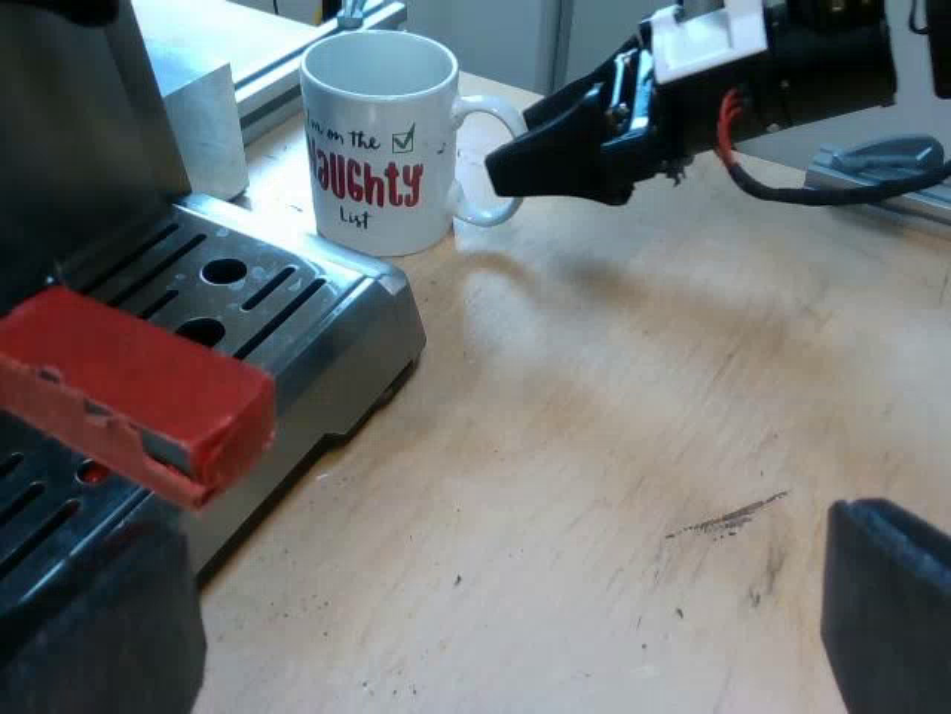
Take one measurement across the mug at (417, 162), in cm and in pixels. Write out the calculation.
Actual size: about 11.8 cm
Edges: (404, 31), (426, 247)
Apparent size = sqrt((426 - 404)^2 + (247 - 31)^2) = 217 px
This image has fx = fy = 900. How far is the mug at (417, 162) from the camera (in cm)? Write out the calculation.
Depth = focal length * actual size / apparent size = 900 * 11.8 / 217 = 48.9 cm
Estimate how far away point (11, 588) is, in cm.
27.6
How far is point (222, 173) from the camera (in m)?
0.512
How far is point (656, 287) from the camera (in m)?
0.497
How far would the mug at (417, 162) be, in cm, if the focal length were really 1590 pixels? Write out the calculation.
Depth = focal length * actual size / apparent size = 1590 * 11.8 / 217 = 86.5 cm
